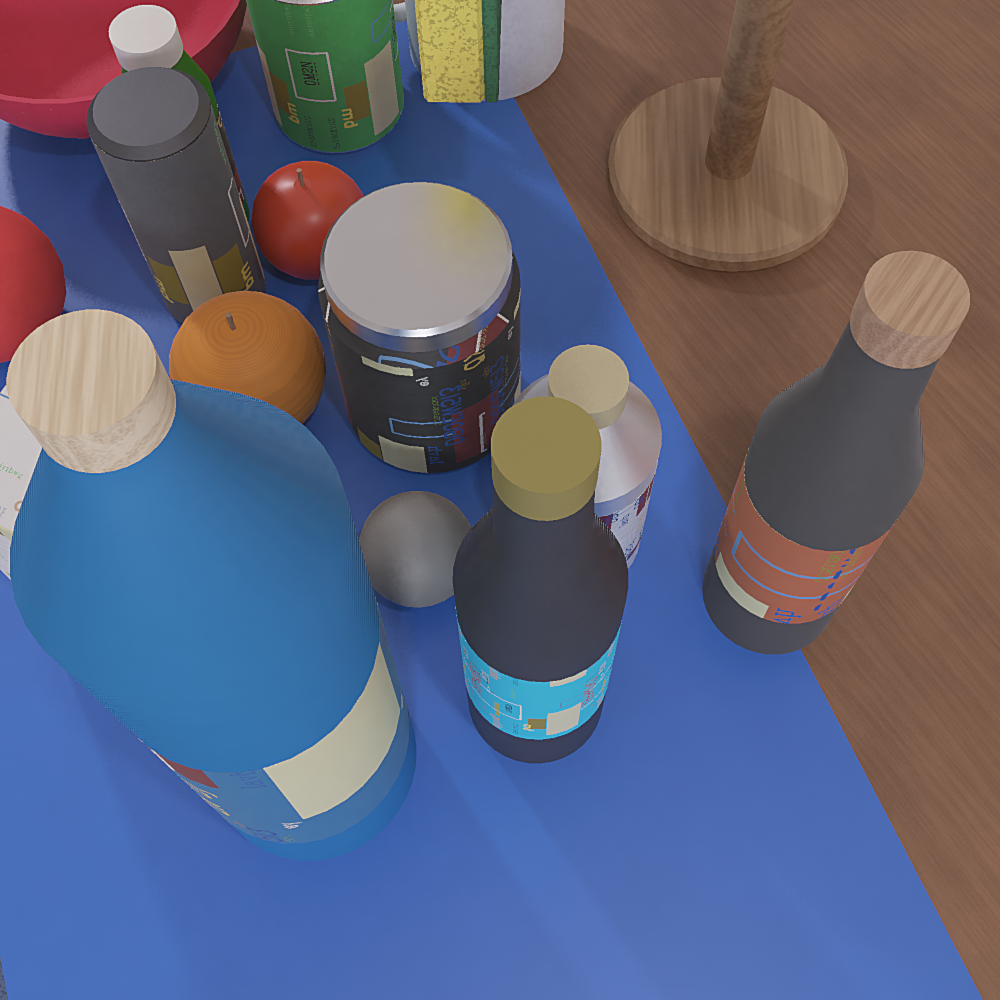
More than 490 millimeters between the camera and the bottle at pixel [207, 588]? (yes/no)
no
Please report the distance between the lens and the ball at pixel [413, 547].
I'd say 510 millimeters.
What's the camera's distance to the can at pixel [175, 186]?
Somewhere near 520 millimeters.
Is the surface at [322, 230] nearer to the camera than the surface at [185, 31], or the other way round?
Should be the surface at [322, 230].
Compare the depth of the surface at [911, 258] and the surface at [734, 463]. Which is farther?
The surface at [734, 463] is further.
